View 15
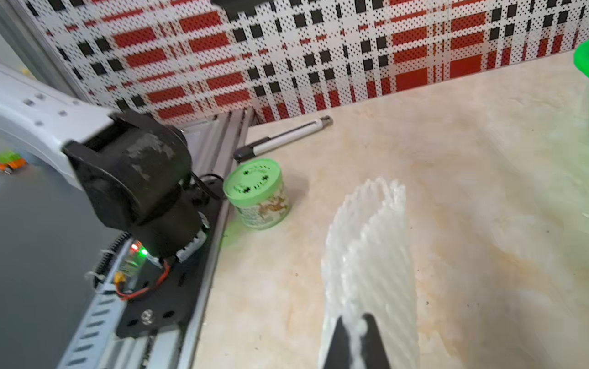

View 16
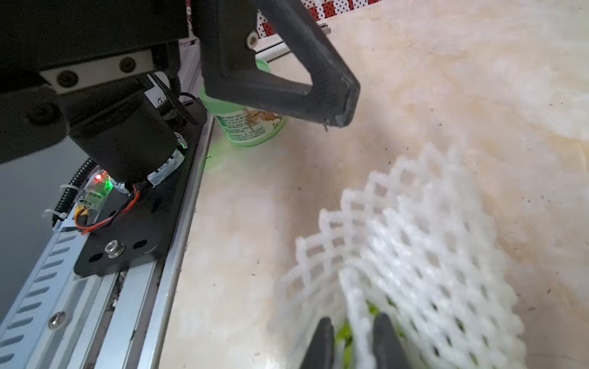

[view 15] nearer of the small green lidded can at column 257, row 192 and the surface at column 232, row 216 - the small green lidded can at column 257, row 192
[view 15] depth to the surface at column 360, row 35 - 542 mm
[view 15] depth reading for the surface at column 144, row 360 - 317 mm
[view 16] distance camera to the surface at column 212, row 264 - 234 mm
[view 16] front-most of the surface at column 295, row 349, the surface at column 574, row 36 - the surface at column 295, row 349
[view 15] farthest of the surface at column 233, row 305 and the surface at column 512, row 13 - the surface at column 512, row 13
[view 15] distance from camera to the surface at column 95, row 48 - 587 mm
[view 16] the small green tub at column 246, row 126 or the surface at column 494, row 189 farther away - the small green tub at column 246, row 126
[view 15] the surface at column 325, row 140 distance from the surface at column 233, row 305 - 256 mm
